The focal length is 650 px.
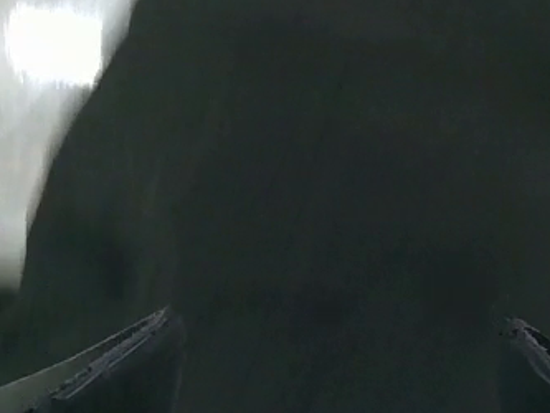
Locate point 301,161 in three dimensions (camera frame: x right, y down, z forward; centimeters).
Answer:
(1.0, -1.7, 24.4)

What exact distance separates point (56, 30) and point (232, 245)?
3.75 inches

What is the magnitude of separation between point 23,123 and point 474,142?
16.4 cm

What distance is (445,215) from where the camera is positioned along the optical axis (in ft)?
0.810

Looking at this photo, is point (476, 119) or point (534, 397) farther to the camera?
point (476, 119)

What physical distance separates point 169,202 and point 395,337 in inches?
3.95

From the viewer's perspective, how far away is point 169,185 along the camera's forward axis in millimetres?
242

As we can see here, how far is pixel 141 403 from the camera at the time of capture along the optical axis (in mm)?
125

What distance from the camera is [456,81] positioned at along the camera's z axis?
24.4 cm

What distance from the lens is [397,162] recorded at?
245 millimetres

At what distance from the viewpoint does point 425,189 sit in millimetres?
246

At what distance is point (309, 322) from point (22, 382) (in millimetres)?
153

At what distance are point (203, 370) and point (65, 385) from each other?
150mm

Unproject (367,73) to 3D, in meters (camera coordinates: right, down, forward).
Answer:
(0.035, -0.050, 0.243)

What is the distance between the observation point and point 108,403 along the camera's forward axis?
0.110m

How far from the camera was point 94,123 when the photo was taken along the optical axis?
242 millimetres

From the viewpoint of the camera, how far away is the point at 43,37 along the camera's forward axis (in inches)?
9.38

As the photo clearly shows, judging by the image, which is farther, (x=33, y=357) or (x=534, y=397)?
(x=33, y=357)

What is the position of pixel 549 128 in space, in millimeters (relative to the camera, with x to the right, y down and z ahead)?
(109, -31, 247)

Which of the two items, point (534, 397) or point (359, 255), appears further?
point (359, 255)

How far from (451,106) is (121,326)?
0.149 meters
